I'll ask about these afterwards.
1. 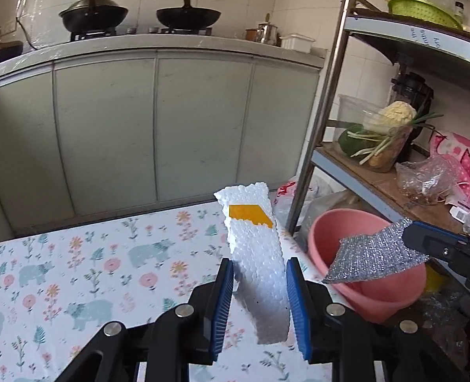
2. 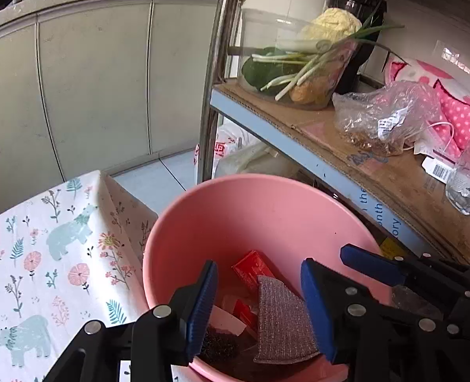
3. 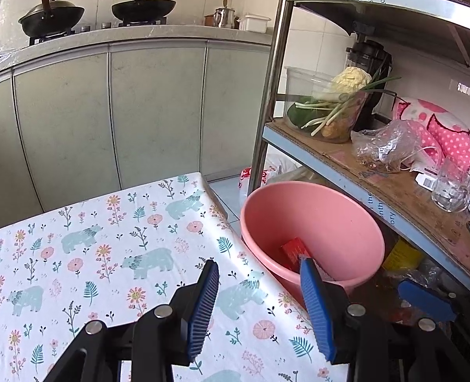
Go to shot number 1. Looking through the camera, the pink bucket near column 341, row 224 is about 42.9 cm away.
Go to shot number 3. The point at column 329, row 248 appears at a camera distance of 44.5 cm.
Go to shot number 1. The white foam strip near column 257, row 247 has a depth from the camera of 12.9 cm.
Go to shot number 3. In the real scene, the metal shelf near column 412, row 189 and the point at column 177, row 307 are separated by 49.0 cm, point to point.
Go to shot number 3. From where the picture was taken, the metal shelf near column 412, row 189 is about 39.2 cm away.
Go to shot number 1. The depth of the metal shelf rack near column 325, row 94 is 57.5 cm.
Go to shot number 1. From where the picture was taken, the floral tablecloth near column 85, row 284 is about 24.5 cm away.
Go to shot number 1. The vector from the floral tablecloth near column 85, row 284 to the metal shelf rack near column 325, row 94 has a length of 65.4 cm.
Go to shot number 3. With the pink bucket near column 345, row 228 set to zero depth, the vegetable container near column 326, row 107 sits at 10.2 cm.
